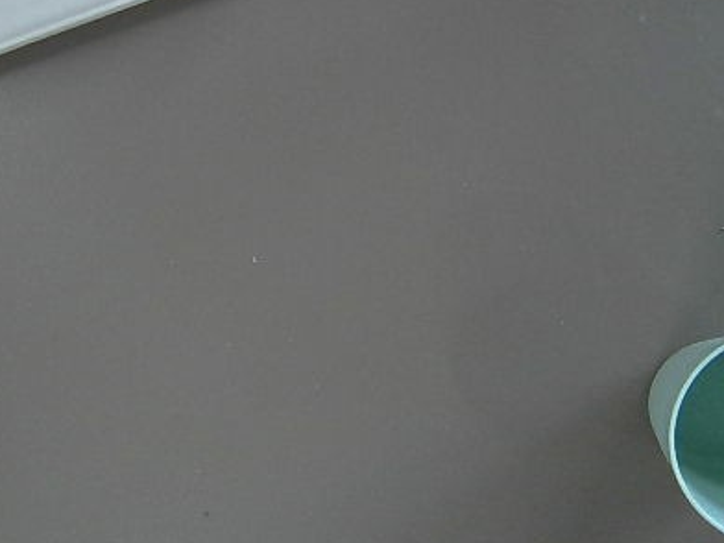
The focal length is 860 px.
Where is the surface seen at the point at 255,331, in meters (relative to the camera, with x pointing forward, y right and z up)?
(0.409, -0.051, -0.029)

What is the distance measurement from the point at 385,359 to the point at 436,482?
60 mm

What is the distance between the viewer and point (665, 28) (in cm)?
39.4

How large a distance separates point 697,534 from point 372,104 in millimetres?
240

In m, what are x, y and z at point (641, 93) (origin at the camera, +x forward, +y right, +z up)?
(0.394, 0.127, 0.081)

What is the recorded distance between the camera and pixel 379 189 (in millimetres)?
404

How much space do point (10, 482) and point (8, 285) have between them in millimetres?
97

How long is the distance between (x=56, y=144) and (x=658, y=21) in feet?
0.962

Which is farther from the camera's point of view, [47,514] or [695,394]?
[47,514]

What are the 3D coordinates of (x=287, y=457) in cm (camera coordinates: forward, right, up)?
(40.6, -3.5, -8.7)

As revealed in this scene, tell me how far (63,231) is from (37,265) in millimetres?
21

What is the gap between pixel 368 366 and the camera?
40.3 centimetres

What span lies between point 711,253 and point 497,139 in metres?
0.107

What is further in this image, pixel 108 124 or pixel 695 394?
pixel 108 124

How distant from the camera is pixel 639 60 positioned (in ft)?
1.295

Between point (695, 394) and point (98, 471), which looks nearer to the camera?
point (695, 394)

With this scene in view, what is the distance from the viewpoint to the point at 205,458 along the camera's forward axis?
41.0cm

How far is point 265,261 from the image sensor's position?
40.9 cm

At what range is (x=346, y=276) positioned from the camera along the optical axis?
1.329ft

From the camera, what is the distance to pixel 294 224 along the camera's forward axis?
40.8 cm

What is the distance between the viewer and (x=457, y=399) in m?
0.400
